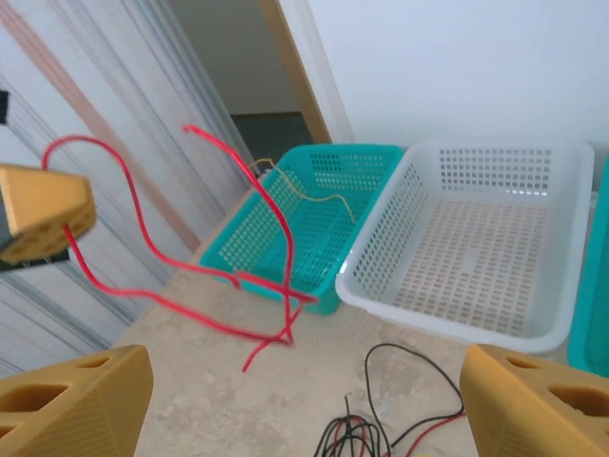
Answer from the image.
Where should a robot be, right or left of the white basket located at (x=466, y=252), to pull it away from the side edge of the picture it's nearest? Left
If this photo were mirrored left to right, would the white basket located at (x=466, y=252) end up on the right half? No
